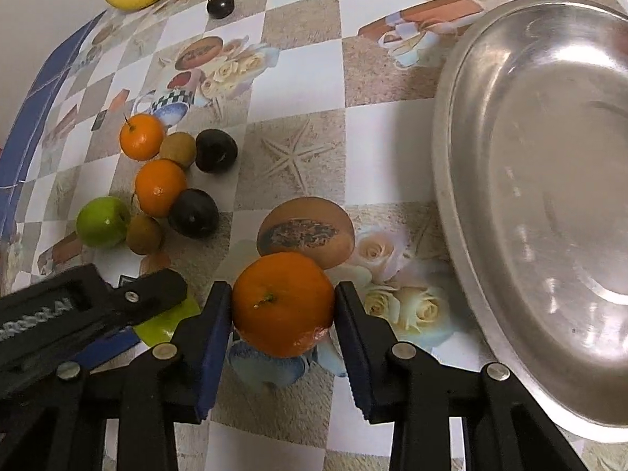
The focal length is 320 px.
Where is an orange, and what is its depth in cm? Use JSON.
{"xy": [282, 296], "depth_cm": 10.9}
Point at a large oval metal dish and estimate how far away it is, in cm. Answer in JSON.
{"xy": [550, 208], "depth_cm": 11.5}
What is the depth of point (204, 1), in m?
0.300
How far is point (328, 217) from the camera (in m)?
0.164
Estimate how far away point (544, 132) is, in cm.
12.6
